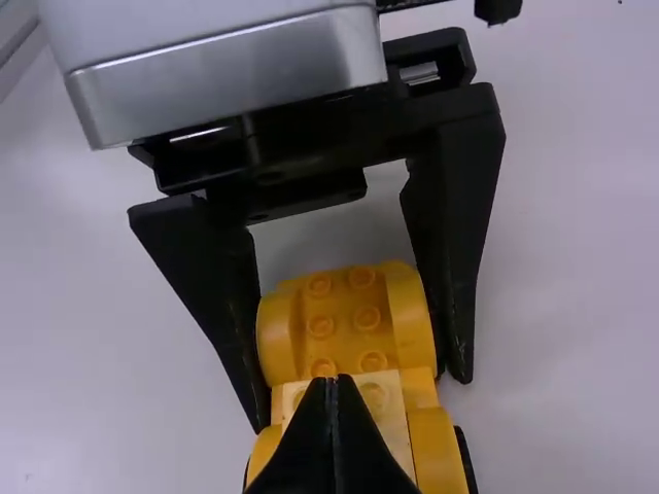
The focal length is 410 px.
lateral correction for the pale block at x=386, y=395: right
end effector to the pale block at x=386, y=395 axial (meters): 0.01
